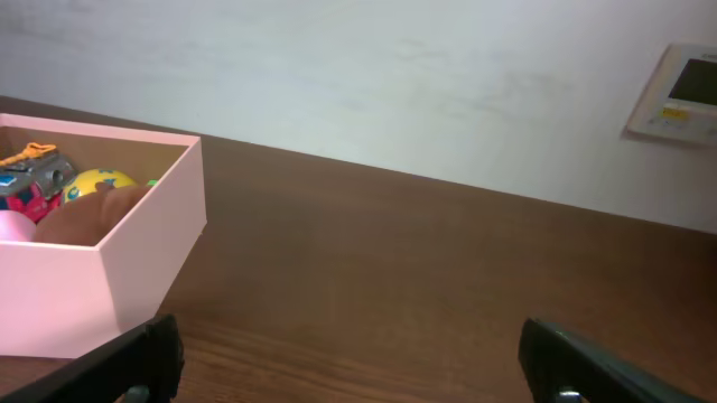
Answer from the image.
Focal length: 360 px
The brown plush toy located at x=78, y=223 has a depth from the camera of 10.7 inches.
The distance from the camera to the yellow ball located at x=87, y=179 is 13.3 inches.
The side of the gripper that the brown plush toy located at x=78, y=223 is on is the left.
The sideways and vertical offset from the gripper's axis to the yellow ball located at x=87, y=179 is 9.9 inches left and 2.0 inches down.
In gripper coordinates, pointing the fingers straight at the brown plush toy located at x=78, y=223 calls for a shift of 8.3 inches left and 2.3 inches down.
